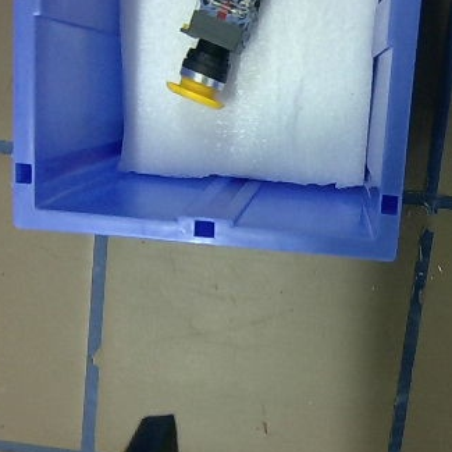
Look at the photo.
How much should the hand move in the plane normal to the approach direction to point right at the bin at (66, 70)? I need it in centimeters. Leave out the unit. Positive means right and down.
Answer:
-15.5, -10.4
